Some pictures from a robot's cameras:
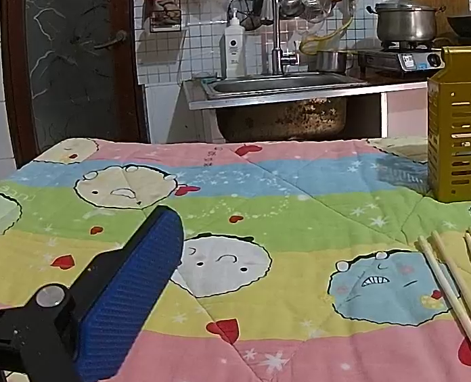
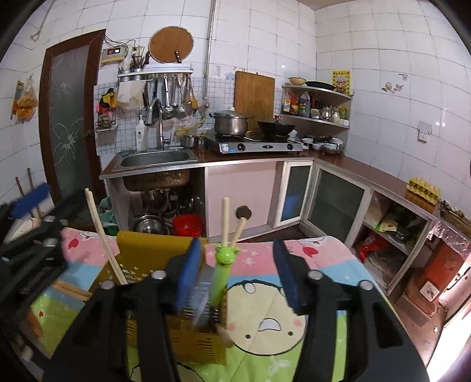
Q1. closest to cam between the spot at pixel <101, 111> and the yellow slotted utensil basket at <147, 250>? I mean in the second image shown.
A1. The yellow slotted utensil basket at <147, 250>

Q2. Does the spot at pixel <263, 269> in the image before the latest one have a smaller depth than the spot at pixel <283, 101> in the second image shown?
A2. Yes

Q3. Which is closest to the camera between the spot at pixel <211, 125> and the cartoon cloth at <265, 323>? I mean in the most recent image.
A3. The cartoon cloth at <265, 323>

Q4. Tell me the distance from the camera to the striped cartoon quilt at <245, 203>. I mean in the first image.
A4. 0.456 m

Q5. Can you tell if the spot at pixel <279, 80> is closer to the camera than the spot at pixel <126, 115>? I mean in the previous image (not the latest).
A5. Yes

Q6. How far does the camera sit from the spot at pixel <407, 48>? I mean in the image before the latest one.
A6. 1.416 m

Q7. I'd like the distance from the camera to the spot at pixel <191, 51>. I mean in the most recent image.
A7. 1.127 m

